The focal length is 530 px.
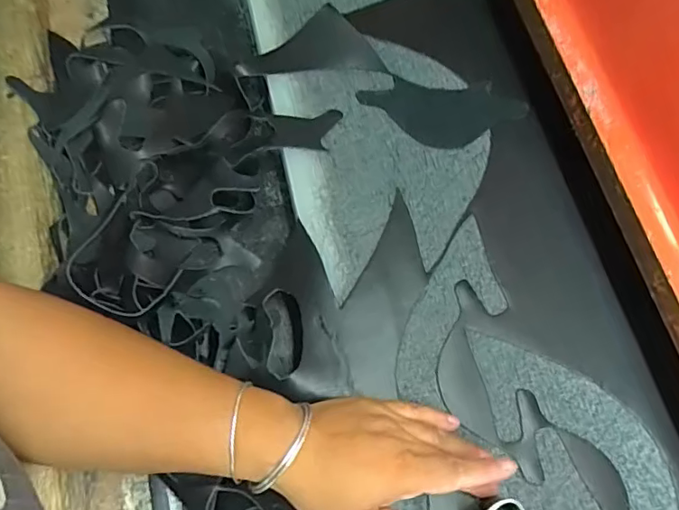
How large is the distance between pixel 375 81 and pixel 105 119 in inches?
9.51

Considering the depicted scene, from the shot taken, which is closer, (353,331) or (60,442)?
(60,442)

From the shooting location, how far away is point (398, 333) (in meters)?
0.424

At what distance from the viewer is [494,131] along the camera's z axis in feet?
1.630

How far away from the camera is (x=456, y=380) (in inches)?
16.34

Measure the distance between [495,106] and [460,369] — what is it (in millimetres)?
249

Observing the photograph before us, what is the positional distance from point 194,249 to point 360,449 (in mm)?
224

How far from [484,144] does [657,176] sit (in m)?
0.146

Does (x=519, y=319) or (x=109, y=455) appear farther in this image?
(x=519, y=319)

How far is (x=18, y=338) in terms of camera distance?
0.997ft

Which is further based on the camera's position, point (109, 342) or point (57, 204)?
point (57, 204)

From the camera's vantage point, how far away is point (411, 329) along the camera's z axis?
42.5 cm

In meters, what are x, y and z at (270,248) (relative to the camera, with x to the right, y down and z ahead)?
(-0.062, -0.006, 0.479)

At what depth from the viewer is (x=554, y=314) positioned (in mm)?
443

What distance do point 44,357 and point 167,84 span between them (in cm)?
29.4

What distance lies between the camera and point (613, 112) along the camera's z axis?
0.421 meters

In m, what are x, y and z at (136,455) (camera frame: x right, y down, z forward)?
(-0.123, 0.121, 0.323)

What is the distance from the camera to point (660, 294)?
1.284 ft

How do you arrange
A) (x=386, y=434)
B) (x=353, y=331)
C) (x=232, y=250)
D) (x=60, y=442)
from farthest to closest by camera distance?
(x=232, y=250), (x=353, y=331), (x=386, y=434), (x=60, y=442)

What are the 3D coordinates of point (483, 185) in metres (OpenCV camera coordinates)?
(0.129, -0.062, 0.478)

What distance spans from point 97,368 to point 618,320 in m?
0.411

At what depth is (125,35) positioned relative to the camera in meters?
0.502

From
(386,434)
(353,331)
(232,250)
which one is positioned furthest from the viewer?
(232,250)
